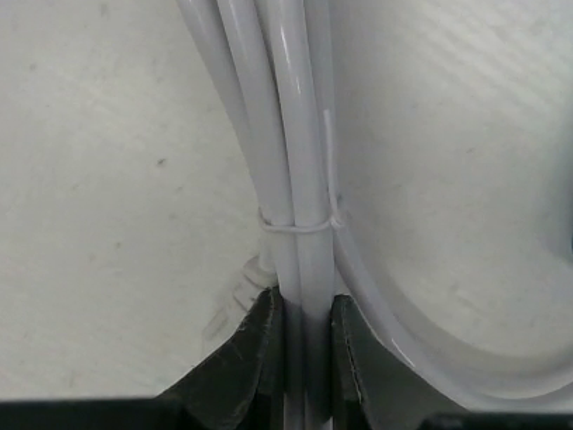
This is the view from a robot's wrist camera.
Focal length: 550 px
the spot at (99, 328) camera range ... 18.6cm.
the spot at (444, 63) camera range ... 14.8cm.
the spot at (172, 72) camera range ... 15.7cm.
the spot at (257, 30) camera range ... 11.2cm.
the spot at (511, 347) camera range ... 17.1cm.
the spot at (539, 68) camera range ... 14.5cm.
